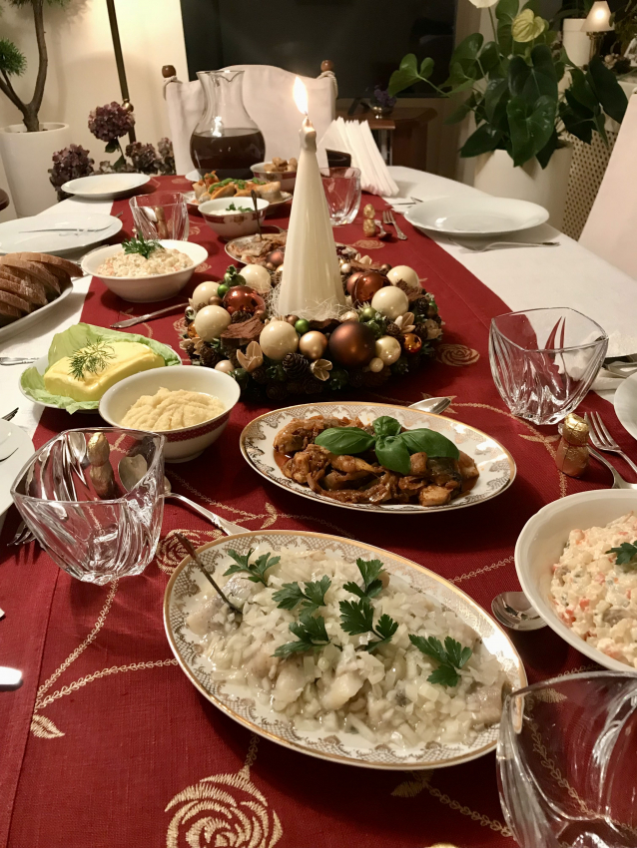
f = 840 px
[request] What's the grasp width for the glass tumbler at (x=95, y=502)? A rough figure will do.
[reply] 10 cm
[request] Along whichever side is longest, how long is the small white plate at (x=475, y=215)? A rough figure will do.
[reply] 22 cm
[request] Given the glass tumbler at (x=95, y=502) and the white candle on shelf at (x=309, y=236), return the one closer to the camera.
[reply] the glass tumbler
